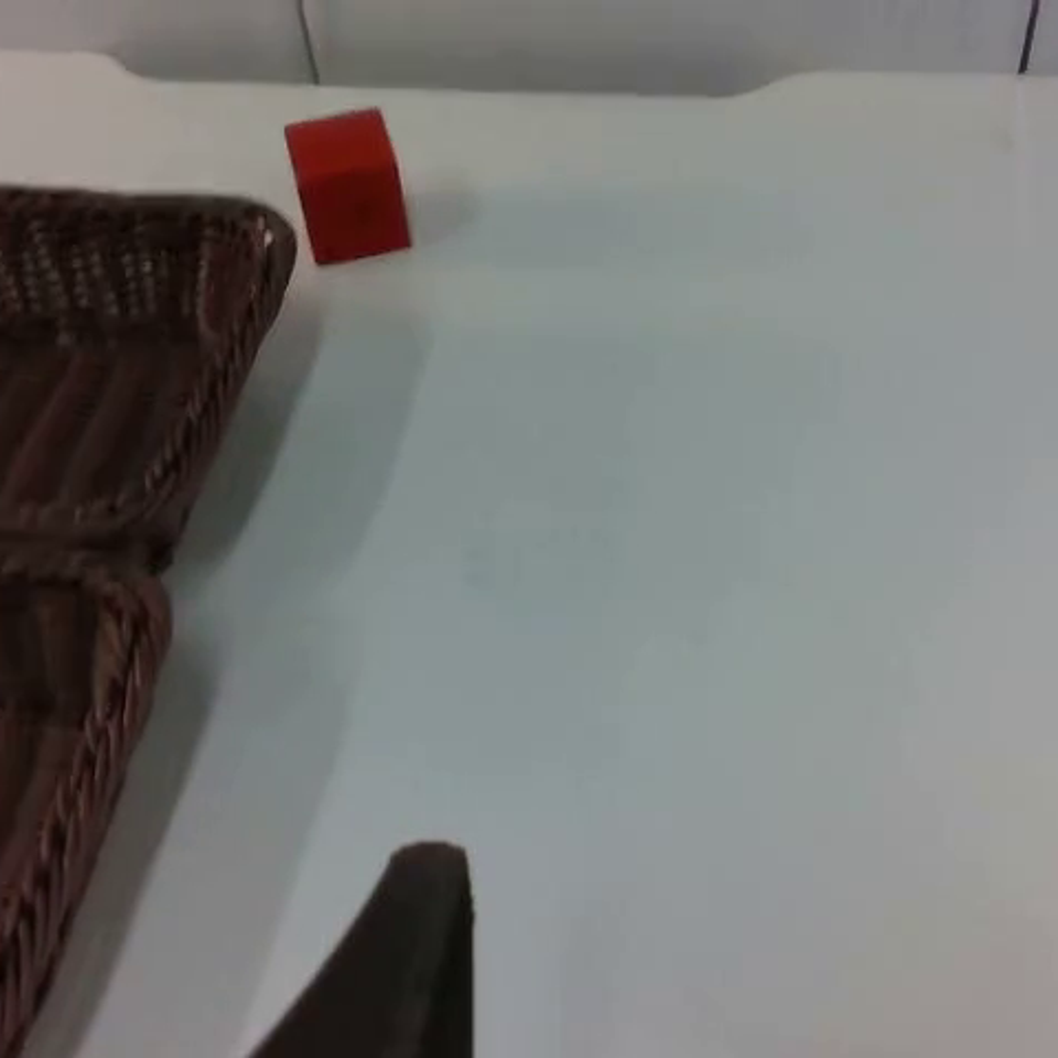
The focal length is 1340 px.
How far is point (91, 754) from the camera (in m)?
0.406
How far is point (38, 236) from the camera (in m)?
0.594
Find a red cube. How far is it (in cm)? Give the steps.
Position in the image: (349, 186)
Edge pixels: (334, 118), (364, 256)
Apparent span = √((364 - 334)² + (256 - 118)²) = 141 px
Real span ≈ 6.6 cm
Depth = focal length × real span / apparent span = 1340 × 6.6 / 141 = 62.7 cm
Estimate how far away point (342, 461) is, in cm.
57.0
